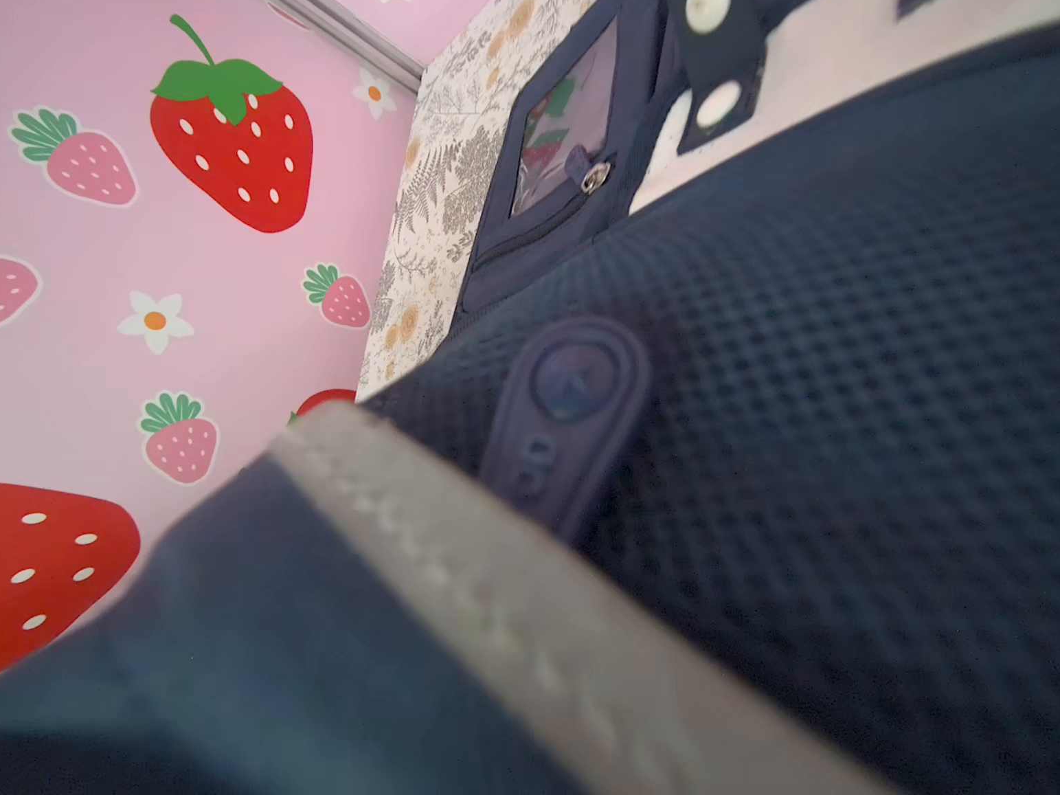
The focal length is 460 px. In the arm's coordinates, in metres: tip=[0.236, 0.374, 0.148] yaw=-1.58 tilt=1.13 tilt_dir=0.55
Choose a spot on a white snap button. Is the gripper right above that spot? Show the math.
White snap button: at (721, 100)
Where the gripper would land: (532, 635)
Offset right in the image ~ 0.044 m
Offset up in the image ~ 0.136 m
Image right, in the arm's axes = (cos(yaw), sin(yaw)) = (cos(-1.58), sin(-1.58)) = (-0.009, -1.000)
Image up, in the arm's axes = (-sin(yaw), cos(yaw)) = (1.000, -0.009)
Move = offset right * image right + offset up * image up = 0.044 * (-0.009, -1.000) + 0.136 * (1.000, -0.009) = (0.136, -0.045) m
New position = tip + move = (0.236, 0.374) + (0.136, -0.045) = (0.372, 0.329) m
Distance to move = sqrt(0.136**2 + (-0.045)**2) = 0.143 m
Lined up (within 0.02 m)? 0.143 >= 0.02, so no
